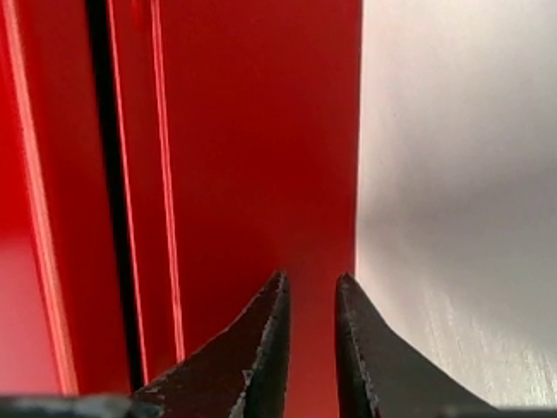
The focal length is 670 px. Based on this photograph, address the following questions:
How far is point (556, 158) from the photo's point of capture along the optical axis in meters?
0.122

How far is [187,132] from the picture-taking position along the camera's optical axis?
132 millimetres

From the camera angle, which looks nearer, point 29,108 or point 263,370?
point 263,370

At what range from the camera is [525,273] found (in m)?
0.132

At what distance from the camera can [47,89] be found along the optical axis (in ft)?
0.395

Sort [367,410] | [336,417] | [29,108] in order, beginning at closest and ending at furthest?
[367,410] < [29,108] < [336,417]

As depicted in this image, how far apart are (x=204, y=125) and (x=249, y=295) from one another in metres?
0.041

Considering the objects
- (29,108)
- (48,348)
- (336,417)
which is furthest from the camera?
(336,417)

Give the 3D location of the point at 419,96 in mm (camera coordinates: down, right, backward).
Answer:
(-24, 30, -142)

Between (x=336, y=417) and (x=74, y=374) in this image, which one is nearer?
(x=74, y=374)

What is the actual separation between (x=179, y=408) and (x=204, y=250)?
65 millimetres

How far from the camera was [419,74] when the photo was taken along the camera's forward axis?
0.141 m

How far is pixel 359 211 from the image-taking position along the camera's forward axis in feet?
0.537

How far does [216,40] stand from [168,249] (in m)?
0.042

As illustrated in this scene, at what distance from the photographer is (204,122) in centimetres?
13.4

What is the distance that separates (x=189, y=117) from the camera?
5.16 inches

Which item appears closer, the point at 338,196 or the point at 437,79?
the point at 437,79

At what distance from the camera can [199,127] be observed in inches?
5.24

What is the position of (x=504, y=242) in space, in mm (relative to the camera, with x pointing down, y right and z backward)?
(7, 46, -134)

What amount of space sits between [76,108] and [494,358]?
9.9cm

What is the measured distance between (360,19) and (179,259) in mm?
66

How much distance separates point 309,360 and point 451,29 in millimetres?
87

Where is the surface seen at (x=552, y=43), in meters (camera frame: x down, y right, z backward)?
(-0.030, 0.049, -0.117)
